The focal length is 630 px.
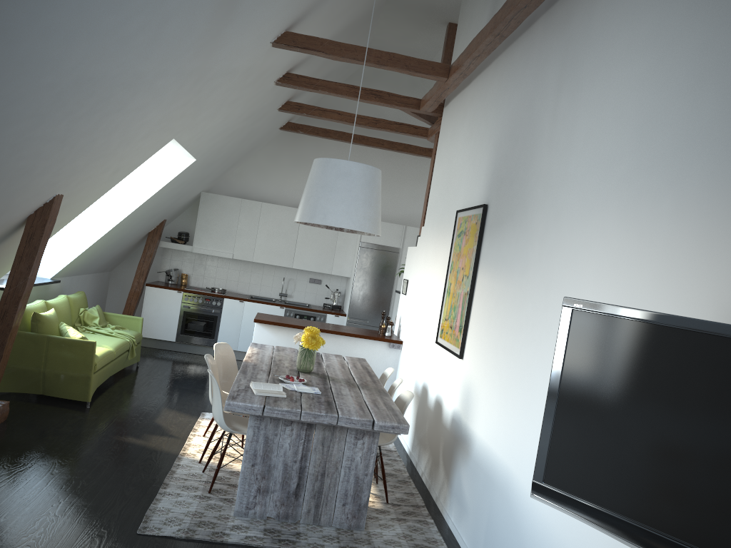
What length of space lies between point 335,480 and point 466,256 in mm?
2015

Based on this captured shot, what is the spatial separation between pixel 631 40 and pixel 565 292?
124 cm

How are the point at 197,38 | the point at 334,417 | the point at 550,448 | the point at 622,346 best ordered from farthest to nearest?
the point at 197,38 → the point at 334,417 → the point at 550,448 → the point at 622,346

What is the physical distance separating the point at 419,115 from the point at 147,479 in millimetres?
4932

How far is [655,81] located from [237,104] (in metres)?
4.74

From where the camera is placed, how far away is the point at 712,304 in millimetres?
2101

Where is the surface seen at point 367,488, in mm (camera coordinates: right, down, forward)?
(12, 1389, 4099)

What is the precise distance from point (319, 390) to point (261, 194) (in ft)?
19.7

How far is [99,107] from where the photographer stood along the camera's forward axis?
4129mm

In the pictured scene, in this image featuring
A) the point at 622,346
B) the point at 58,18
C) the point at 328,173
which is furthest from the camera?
the point at 328,173

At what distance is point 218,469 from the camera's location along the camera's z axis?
171 inches

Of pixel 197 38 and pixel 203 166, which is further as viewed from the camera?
pixel 203 166

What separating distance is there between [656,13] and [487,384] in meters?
2.37

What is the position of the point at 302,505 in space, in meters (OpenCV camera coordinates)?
(-0.40, 1.48, 4.05)

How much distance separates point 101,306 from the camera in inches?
374

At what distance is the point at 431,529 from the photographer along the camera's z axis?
4.32m

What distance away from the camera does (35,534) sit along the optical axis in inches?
134

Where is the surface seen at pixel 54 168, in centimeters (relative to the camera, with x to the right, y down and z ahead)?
(-220, -75, 447)

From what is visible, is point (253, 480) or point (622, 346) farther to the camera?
point (253, 480)

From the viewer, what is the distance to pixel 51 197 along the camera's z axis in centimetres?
494

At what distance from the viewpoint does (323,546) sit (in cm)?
380

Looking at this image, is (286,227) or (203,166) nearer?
(203,166)

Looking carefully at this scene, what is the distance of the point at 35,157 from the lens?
13.4 feet
